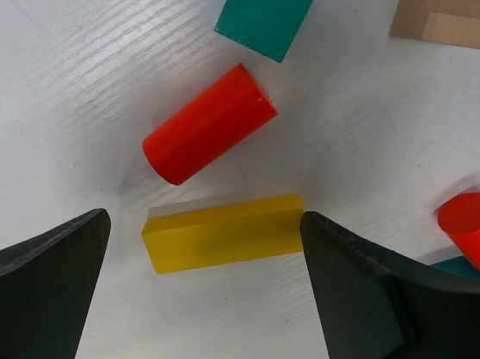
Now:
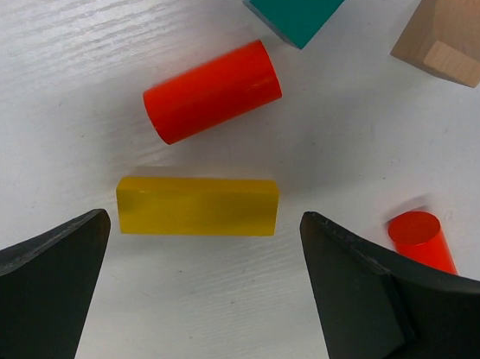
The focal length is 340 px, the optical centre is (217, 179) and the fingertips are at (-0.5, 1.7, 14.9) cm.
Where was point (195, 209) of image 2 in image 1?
[220, 239]
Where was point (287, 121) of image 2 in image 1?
[295, 132]
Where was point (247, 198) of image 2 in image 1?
[270, 218]
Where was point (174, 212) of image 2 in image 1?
[200, 246]
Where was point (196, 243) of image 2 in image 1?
[234, 269]
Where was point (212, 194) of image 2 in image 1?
[233, 221]
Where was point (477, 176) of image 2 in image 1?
out of view
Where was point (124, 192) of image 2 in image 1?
[150, 236]
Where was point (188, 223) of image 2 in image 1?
[217, 253]
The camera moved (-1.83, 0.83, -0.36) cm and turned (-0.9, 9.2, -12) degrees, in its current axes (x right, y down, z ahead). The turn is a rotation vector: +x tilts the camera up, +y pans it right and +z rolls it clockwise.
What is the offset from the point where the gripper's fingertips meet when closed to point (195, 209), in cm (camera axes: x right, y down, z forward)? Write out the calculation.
In image 1: (220, 239)
Lens distortion: small
Without the rotation = (220, 239) rotated by (0.9, -9.2, 12) degrees = (153, 228)
Parallax in x = 153 - 195 = -42 px
Pixels from centre = 153 - 217 = -64 px
Depth = (focal length * move right - pixels from centre * move ahead) / parallax = (340 * (-1.83) - (-64) * (-0.36)) / (-42) = (-622.2 - 23.04) / (-42) = -645.24 / (-42) = 15.4 cm
Right of the camera = (x - centre x) * depth / focal length = (195 - 217) * 15.4 / 340 = -1.0 cm
Down from the camera = (y - centre y) * depth / focal length = (209 - 179) * 15.4 / 340 = 1.4 cm
From the fingertips = (right, down, depth) - fingertips = (-1.0, 1.4, 15.4) - (-0.5, 1.7, 14.9) = (-0.5, -0.3, 0.5) cm
If I closed now, would that point be between the fingertips? maybe
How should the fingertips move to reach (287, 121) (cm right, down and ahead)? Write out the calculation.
In image 1: (295, 132)
Lens distortion: small
Without the rotation = (295, 132) rotated by (0.9, -9.2, 12) degrees = (248, 139)
Parallax in x = 248 - 287 = -39 px
Pixels from centre = 248 - 217 = 31 px
Depth = (focal length * move right - pixels from centre * move ahead) / parallax = (340 * (-1.83) - 31 * (-0.36)) / (-39) = (-622.2 - (-11.16)) / (-39) = -611.04 / (-39) = 15.7 cm
Right of the camera = (x - centre x) * depth / focal length = (287 - 217) * 15.7 / 340 = 3.2 cm
Down from the camera = (y - centre y) * depth / focal length = (121 - 179) * 15.7 / 340 = -2.7 cm
From the fingertips = (right, down, depth) - fingertips = (3.2, -2.7, 15.7) - (-0.5, 1.7, 14.9) = (3.7, -4.4, 0.8) cm
If I closed now, would that point be between the fingertips? no
